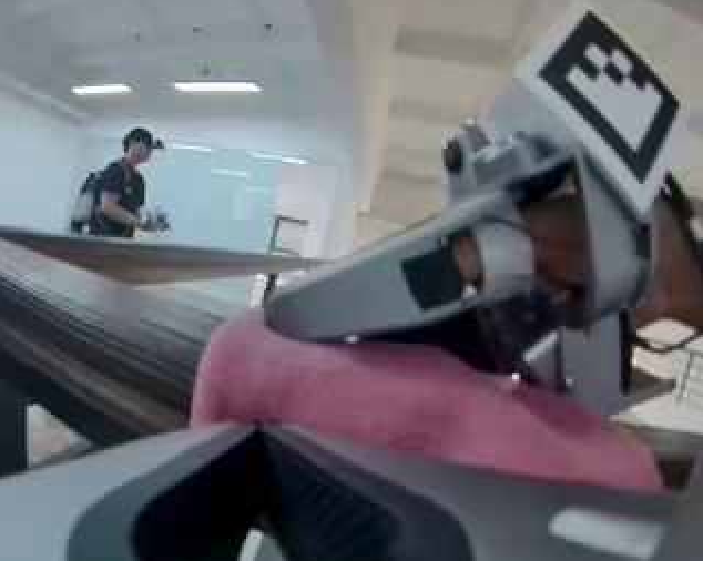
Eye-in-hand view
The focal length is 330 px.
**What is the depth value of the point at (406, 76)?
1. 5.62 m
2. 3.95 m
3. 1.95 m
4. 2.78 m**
2

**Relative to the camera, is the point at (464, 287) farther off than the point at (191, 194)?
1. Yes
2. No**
2

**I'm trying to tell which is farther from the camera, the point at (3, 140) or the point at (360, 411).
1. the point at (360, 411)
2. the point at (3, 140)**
2

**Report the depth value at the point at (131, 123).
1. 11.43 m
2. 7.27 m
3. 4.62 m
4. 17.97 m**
3

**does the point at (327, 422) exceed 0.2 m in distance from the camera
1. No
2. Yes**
1

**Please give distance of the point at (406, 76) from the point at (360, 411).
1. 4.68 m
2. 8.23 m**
1

